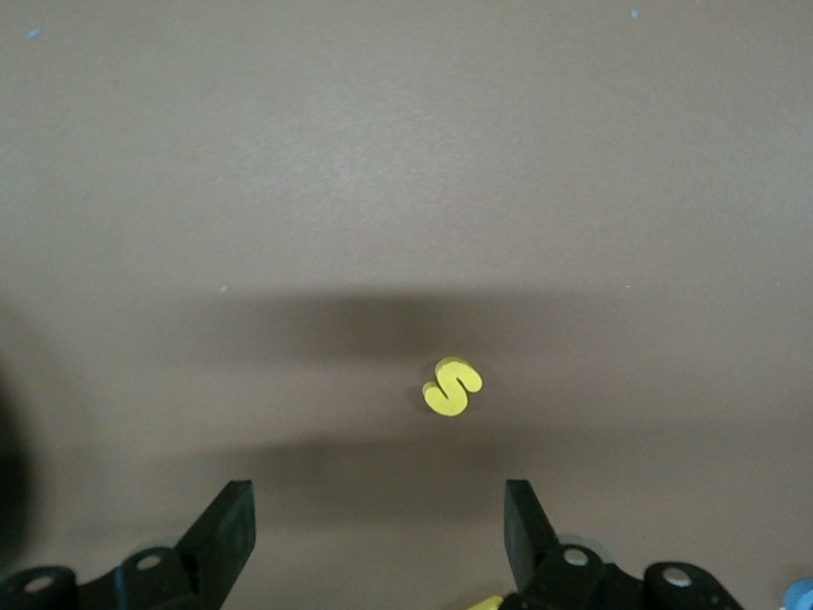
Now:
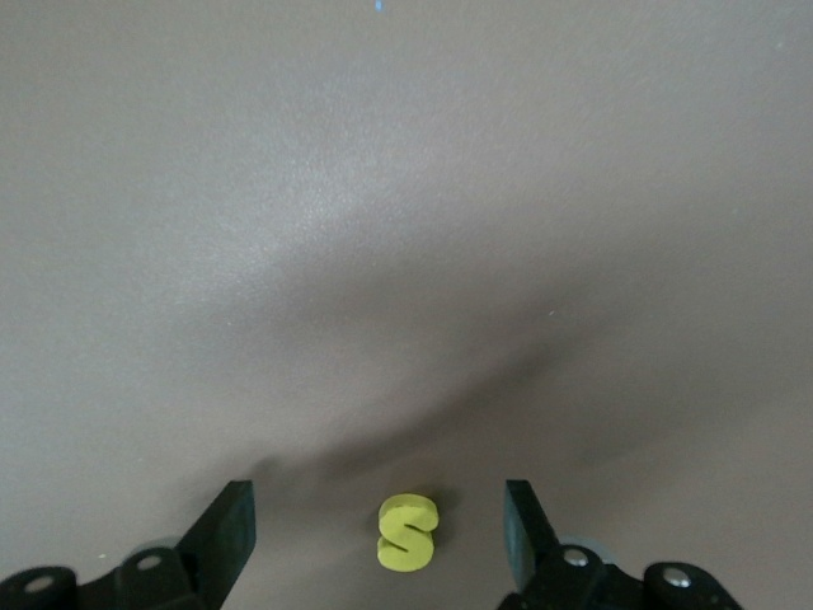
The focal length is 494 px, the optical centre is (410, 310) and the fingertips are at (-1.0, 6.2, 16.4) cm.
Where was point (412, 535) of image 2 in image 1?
[457, 388]
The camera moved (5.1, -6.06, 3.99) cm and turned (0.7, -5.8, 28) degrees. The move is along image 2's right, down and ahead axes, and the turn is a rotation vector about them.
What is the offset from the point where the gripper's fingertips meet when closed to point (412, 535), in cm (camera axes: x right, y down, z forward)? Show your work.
In image 1: (457, 388)
Lens distortion: small
Corrected for the turn = (457, 388) rotated by (-0.7, 5.8, -28) degrees = (540, 351)
Disparity in y = 351 - 535 = -184 px
Pixels from centre = 351 - 310 = 41 px
Depth = (focal length * move down - pixels from centre * move ahead) / disparity = (494 * (-6.06) - 41 * 3.99) / (-184) = (-2993.64 - 163.59) / (-184) = -3157.23 / (-184) = 17.2 cm
Right of the camera = (x - centre x) * depth / focal length = (412 - 410) * 17.2 / 494 = 0.1 cm
Down from the camera = (y - centre y) * depth / focal length = (535 - 310) * 17.2 / 494 = 7.8 cm
Offset = (right, down, depth) - fingertips = (0.1, 7.8, 17.2) - (-1.0, 6.2, 16.4) = (1.1, 1.6, 0.8) cm
Between the fingers? maybe
